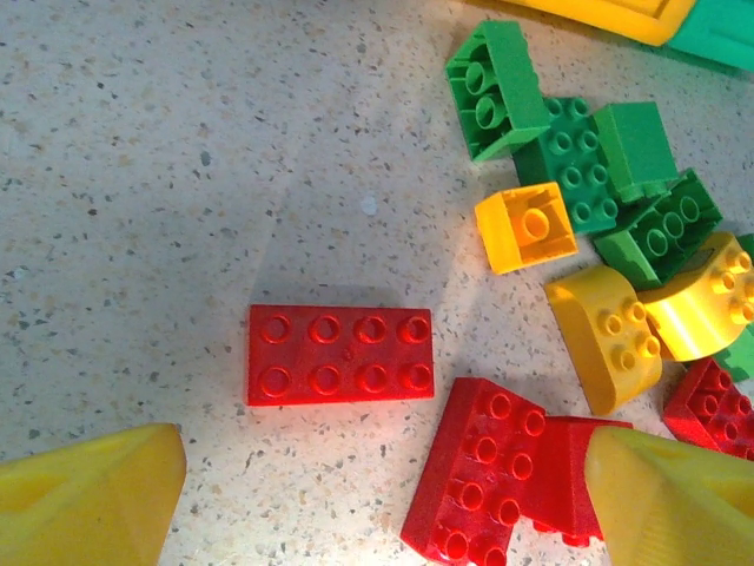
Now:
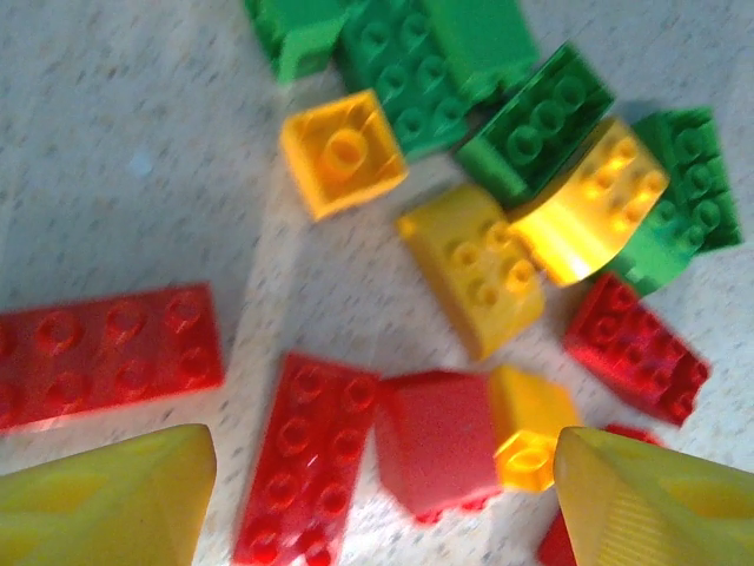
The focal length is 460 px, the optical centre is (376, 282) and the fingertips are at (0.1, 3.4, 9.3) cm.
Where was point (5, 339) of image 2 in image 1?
[282, 327]
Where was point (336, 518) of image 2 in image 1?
[508, 528]
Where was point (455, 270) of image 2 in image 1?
[602, 335]
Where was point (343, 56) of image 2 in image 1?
[528, 151]
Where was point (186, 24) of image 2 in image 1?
[412, 104]
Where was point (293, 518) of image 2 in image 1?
[476, 522]
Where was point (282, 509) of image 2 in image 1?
[470, 513]
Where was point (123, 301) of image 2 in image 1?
[369, 312]
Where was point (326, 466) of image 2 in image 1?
[504, 481]
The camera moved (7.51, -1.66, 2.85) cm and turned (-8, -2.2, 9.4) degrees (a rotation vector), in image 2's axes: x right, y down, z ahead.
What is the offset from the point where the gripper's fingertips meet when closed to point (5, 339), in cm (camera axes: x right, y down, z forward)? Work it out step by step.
Match in image 1: (282, 327)
Lens distortion: small
Without the rotation = (282, 327) rotated by (8, 2.2, -9.4) degrees = (304, 276)
Parallax in x = 304 - 5 = 299 px
Pixels from centre = 304 - 376 = -72 px
Depth = (focal length · move right - pixels from centre · move ahead) / parallax = (460 · 7.51 - (-72) · 2.85) / 299 = (3454.6 - (-205.2)) / 299 = 3659.8 / 299 = 12.2 cm
Right of the camera ≈ -10.0 cm
Down from the camera ≈ 1.5 cm
From the fingertips = (right, down, depth) - fingertips = (-10.0, 1.5, 12.2) - (0.1, 3.4, 9.3) = (-10.1, -1.9, 2.9) cm
Between the fingers? no
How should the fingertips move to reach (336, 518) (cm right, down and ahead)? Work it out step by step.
Match in image 1: (508, 528)
Lens distortion: small
Without the rotation = (508, 528) rotated by (8, 2.2, -9.4) degrees = (551, 429)
Parallax in x = 551 - 336 = 215 px
Pixels from centre = 551 - 376 = 175 px
Depth = (focal length · move right - pixels from centre · move ahead) / parallax = (460 · 7.51 - 175 · 2.85) / 215 = (3454.6 - 498.75) / 215 = 2955.85 / 215 = 13.7 cm
Right of the camera = (x - centre x) · depth / focal length = (336 - 376) · 13.7 / 460 = -1.2 cm
Down from the camera = (y - centre y) · depth / focal length = (518 - 282) · 13.7 / 460 = 7.0 cm
From the fingertips = (right, down, depth) - fingertips = (-1.2, 7.0, 13.7) - (0.1, 3.4, 9.3) = (-1.3, 3.6, 4.4) cm
Between the fingers? no
